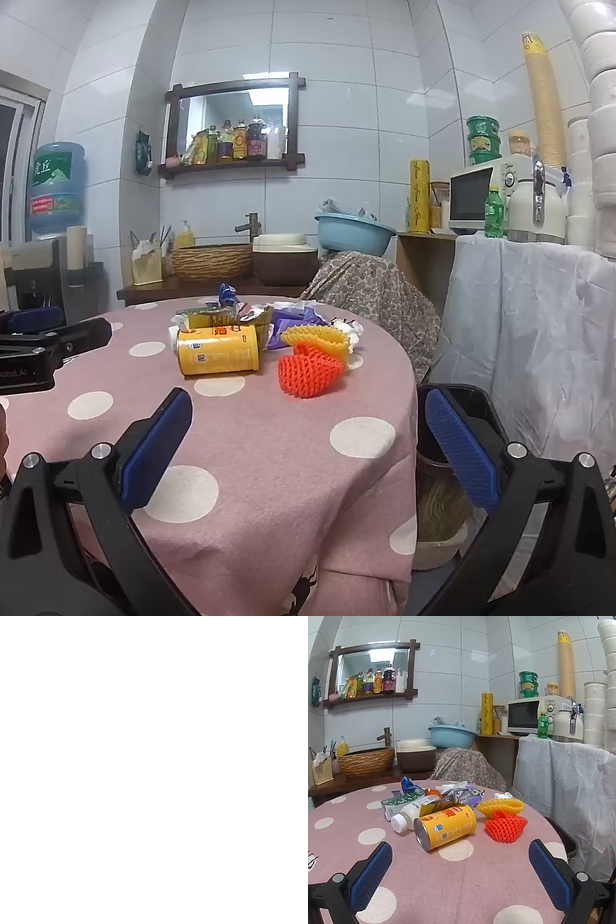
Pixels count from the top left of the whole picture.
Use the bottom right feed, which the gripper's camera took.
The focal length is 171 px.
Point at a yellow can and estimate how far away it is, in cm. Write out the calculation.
Location: (444, 830)
Edges: (440, 811), (451, 841)
Apparent span = √((451 − 440)² + (841 − 811)²) = 32 px
Real span ≈ 6.2 cm
Depth = focal length × real span / apparent span = 171 × 6.2 / 32 = 33.1 cm
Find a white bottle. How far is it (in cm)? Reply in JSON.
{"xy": [407, 816], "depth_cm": 36.2}
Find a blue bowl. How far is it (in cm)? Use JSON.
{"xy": [451, 736], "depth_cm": 104.1}
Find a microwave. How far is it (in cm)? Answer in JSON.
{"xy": [531, 714], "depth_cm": 93.5}
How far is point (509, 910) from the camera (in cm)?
18.8
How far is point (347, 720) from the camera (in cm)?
102.1
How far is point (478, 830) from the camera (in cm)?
39.1
